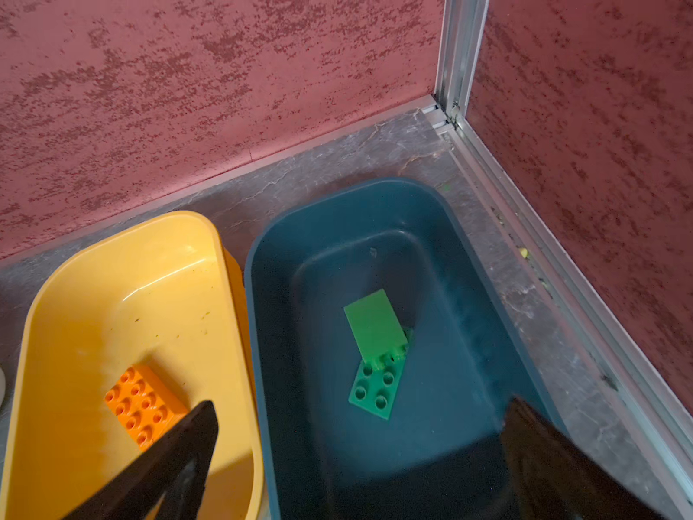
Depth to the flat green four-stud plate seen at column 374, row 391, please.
Looks like 218 millimetres.

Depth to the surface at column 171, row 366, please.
Looks like 271 millimetres.

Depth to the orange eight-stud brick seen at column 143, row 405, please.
Looks like 240 millimetres.

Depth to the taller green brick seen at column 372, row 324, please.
Looks like 201 millimetres.

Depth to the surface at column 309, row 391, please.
Looks like 241 millimetres.

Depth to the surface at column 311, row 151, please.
Looks like 357 millimetres.

